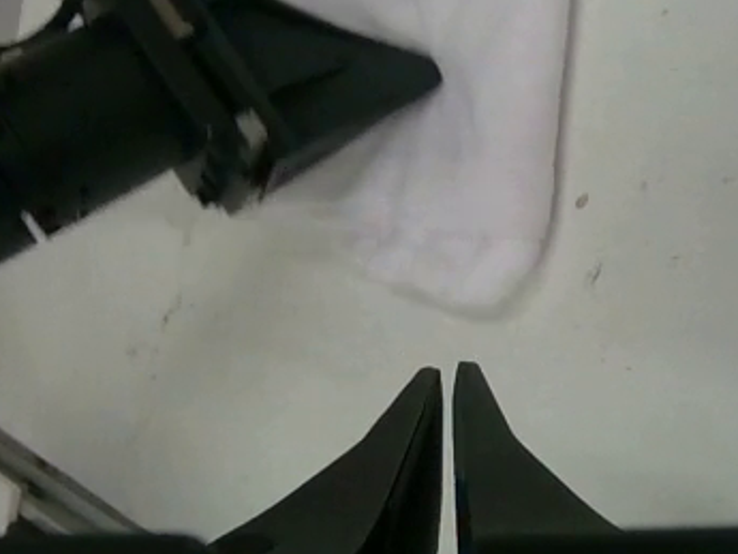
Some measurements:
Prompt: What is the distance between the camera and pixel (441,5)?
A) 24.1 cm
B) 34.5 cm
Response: B

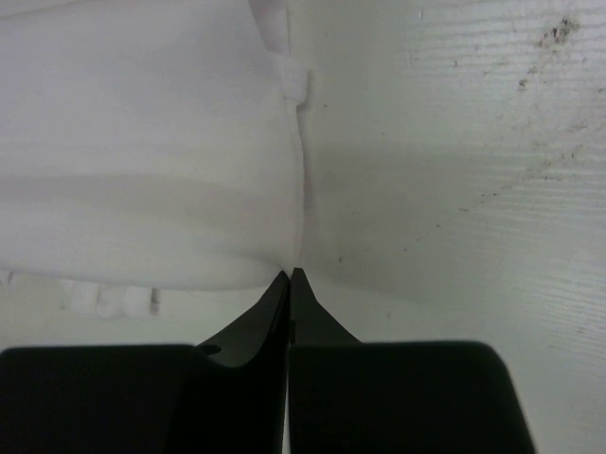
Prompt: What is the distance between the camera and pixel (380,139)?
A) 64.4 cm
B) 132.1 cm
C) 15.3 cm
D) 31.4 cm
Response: C

